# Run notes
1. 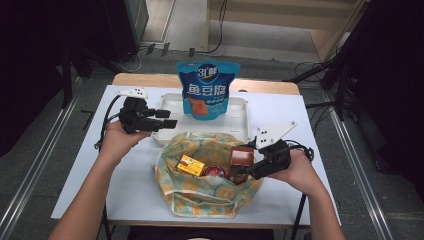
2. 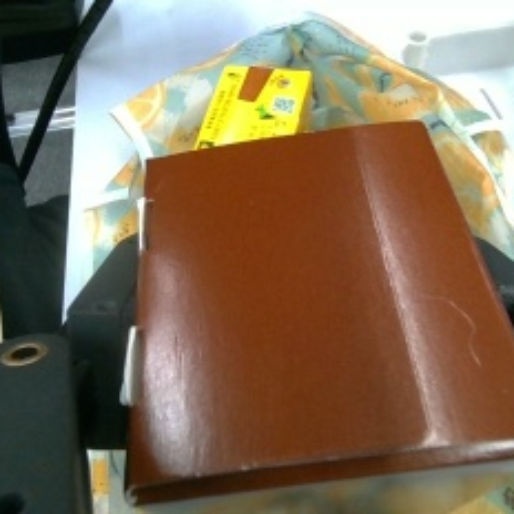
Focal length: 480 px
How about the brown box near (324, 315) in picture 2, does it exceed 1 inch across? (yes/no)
yes
